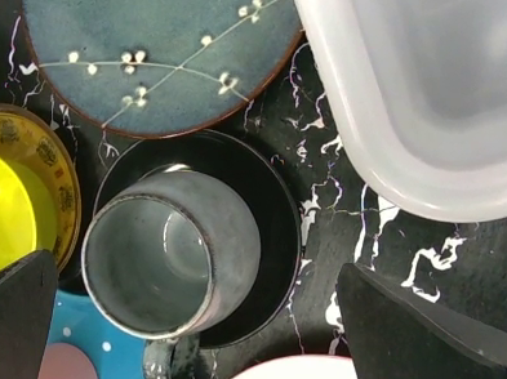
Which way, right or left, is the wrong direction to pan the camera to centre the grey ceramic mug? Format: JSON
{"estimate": "right"}

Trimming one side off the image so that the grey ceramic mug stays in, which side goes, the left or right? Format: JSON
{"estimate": "right"}

